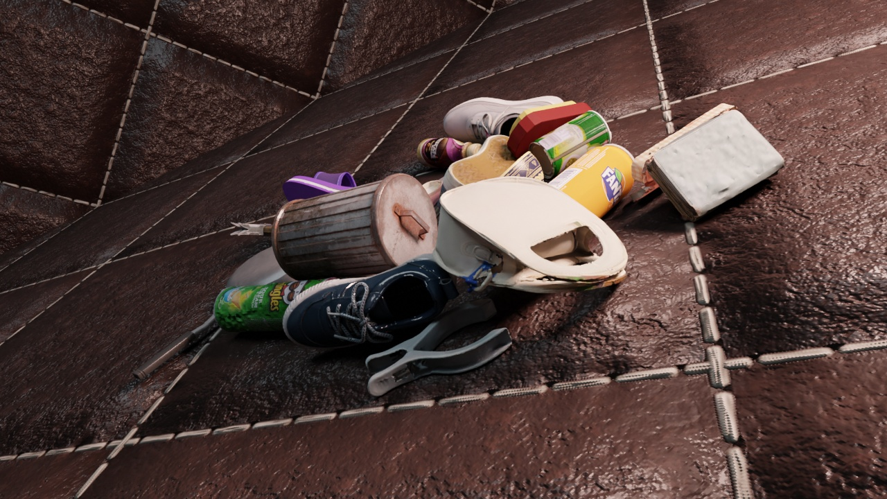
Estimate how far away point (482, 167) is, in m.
1.011
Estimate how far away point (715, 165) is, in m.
0.740
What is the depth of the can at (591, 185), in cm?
84.3
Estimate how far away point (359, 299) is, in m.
0.706
